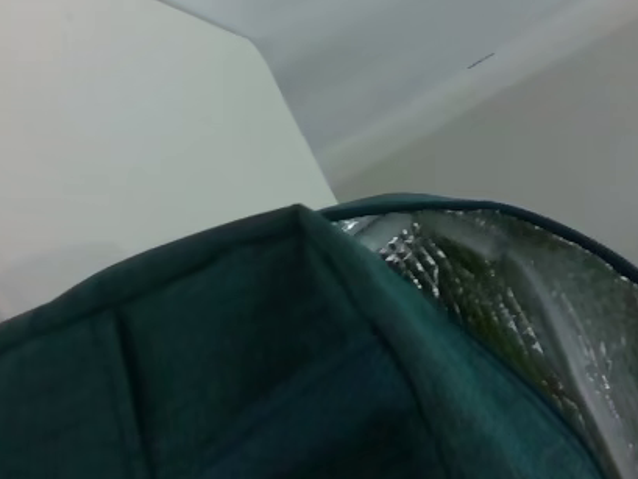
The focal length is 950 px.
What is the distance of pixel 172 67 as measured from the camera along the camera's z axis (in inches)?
25.29

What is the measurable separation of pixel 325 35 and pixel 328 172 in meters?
0.61

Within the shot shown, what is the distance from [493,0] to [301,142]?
1.139 feet

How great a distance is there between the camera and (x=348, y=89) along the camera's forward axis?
1110mm

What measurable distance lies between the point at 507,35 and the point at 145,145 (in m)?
0.77

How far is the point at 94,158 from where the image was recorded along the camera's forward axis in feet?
1.62

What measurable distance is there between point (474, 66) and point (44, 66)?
888 millimetres

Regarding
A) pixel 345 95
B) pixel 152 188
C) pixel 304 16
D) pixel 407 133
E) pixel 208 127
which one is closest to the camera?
pixel 152 188

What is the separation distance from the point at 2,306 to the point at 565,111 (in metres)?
1.27

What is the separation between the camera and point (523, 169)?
1540mm

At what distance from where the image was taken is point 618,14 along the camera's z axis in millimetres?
1405

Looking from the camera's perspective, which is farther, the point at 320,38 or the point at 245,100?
the point at 320,38

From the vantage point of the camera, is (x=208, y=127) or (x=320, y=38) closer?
(x=208, y=127)

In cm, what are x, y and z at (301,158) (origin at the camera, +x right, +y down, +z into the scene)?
(-1.5, -6.9, 80.4)

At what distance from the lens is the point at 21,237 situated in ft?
1.33

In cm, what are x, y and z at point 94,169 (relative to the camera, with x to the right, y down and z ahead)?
(-11.6, -3.6, 48.8)

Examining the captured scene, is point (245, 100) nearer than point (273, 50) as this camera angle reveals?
Yes

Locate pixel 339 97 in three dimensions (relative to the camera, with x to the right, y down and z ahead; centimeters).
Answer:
(2.4, -17.0, 112.9)

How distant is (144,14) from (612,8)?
893 mm

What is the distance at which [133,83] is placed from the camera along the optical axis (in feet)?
1.89

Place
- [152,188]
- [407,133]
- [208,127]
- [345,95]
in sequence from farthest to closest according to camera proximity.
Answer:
[407,133]
[345,95]
[208,127]
[152,188]

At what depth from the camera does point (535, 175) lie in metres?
1.54

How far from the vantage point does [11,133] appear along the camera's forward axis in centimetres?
43.4
